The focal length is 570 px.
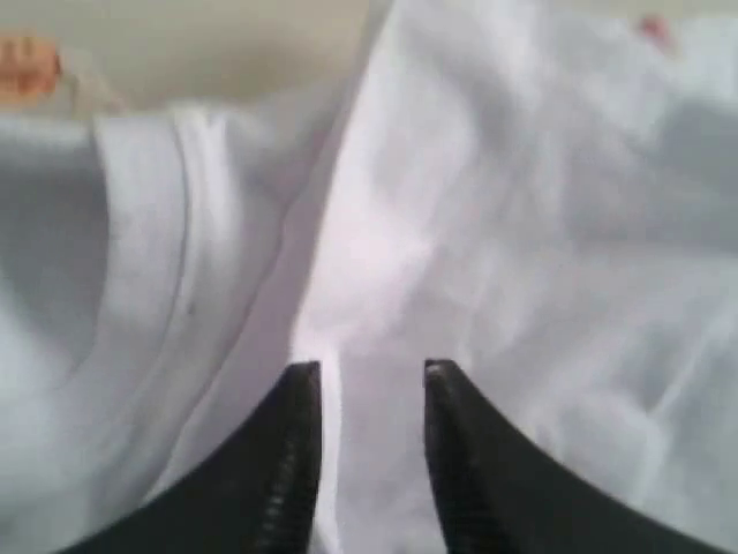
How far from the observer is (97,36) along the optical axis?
0.197m

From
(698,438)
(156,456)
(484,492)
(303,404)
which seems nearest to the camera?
(484,492)

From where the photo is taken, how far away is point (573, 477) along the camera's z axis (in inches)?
2.94

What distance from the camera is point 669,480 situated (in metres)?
0.184

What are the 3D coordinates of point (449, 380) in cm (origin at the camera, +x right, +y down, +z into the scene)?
(1.5, 2.4, 10.4)

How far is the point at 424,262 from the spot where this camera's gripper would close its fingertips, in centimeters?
7.2

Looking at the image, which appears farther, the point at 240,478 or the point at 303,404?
the point at 303,404

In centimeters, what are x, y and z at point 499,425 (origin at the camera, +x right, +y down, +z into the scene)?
(2.1, 2.7, 8.8)

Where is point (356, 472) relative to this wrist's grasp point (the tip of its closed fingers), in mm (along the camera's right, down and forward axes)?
(-4, 30, 39)

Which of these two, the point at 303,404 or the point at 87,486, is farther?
the point at 87,486

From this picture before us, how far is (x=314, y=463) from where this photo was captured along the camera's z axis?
0.347 feet

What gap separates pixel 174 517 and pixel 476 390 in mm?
54

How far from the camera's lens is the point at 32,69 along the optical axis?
189mm

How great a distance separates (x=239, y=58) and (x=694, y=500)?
0.701 ft

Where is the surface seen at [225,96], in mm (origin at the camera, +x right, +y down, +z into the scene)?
(-50, -54, 200)

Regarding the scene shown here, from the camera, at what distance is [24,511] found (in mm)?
152

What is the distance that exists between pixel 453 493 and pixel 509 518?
0.098ft

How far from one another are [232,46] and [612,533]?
194 millimetres

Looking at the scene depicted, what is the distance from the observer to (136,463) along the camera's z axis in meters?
0.156

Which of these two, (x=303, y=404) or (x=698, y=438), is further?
(x=698, y=438)

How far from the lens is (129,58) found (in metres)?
0.197

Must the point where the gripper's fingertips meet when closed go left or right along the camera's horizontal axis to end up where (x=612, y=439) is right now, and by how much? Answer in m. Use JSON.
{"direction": "right", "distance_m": 0.074}

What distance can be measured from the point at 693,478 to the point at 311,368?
0.482ft

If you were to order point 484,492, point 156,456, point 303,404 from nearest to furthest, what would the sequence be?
1. point 484,492
2. point 303,404
3. point 156,456

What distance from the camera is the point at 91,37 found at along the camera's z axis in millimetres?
197

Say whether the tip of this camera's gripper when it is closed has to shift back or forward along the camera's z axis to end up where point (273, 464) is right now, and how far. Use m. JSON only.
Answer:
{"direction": "back", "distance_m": 0.041}
